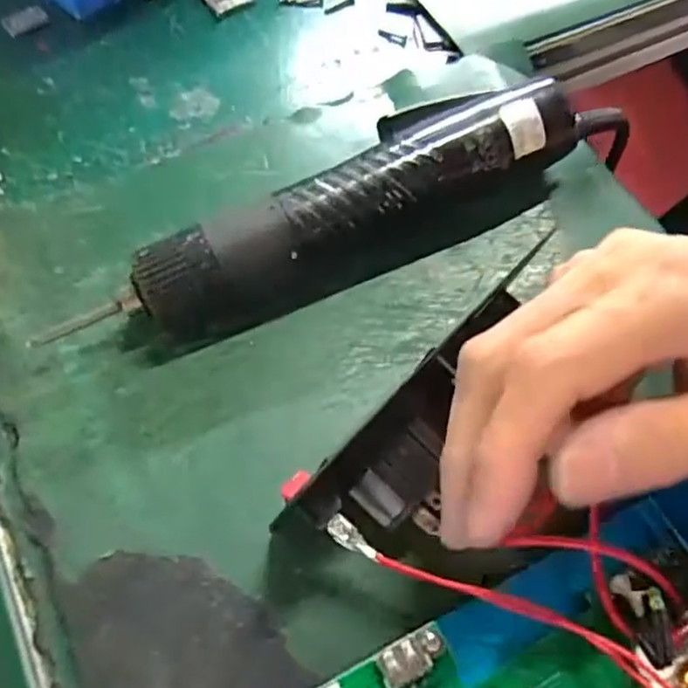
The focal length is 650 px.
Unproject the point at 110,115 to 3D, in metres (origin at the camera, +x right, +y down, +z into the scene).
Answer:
(-0.115, -0.113, 0.323)

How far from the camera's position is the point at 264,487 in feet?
0.785

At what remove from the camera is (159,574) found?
22.3 cm

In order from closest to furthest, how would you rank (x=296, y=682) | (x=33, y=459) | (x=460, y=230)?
(x=296, y=682) → (x=33, y=459) → (x=460, y=230)

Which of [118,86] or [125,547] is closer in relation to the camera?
[125,547]

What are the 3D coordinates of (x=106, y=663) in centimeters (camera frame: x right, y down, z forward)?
(-7.6, 10.3, 21.0)

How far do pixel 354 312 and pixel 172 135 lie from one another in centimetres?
13.2

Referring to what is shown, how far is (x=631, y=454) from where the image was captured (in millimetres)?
158

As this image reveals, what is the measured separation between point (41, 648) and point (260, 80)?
0.272 m

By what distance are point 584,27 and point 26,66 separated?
29.6cm

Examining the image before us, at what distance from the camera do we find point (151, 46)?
348mm

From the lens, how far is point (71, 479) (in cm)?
23.6

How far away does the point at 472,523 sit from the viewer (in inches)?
6.35

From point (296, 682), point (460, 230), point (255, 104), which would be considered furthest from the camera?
point (255, 104)

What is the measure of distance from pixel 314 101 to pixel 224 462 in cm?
19.1

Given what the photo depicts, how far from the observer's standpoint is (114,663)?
0.690 ft

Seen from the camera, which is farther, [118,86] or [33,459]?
[118,86]

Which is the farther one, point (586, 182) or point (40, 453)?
point (586, 182)

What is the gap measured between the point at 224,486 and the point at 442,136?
0.166m

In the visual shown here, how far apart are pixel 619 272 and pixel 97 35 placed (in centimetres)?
30.9

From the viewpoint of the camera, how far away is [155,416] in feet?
0.817

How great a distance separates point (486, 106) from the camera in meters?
0.277

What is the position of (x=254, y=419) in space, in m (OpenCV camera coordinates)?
(-0.034, 0.029, 0.251)
